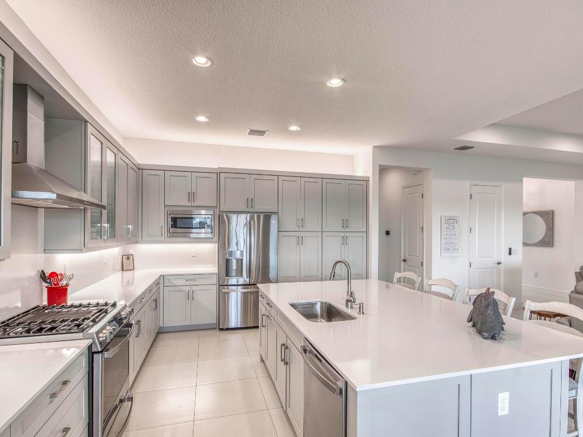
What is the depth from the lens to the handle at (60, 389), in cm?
129.9
